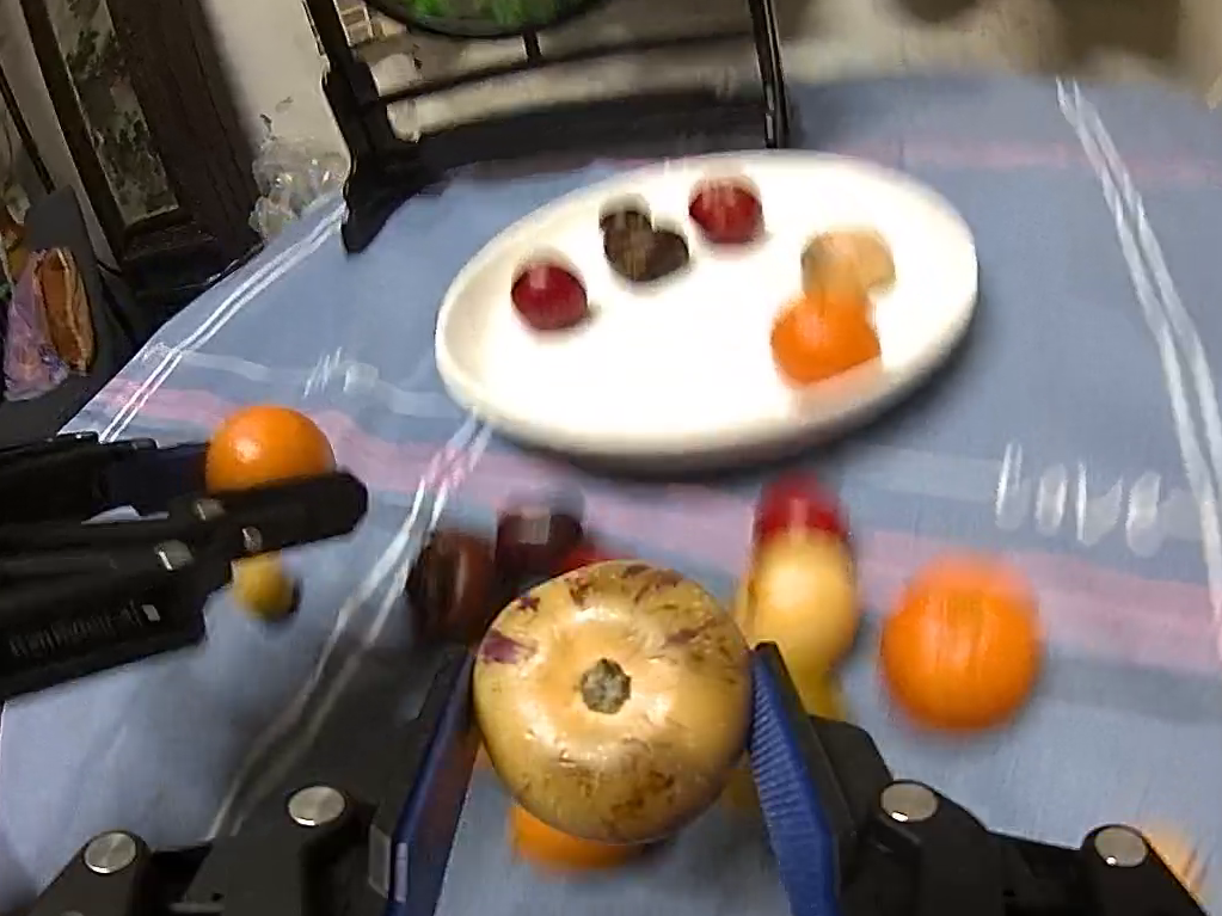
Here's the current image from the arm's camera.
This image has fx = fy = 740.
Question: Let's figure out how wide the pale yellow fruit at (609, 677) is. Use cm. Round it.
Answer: Looks like 4 centimeters.

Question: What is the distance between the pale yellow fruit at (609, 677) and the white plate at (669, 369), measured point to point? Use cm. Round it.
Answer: Just about 23 centimeters.

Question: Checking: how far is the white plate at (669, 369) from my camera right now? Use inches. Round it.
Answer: It's about 13 inches away.

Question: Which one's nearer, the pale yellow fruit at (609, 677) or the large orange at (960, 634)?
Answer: The pale yellow fruit, by the look of it.

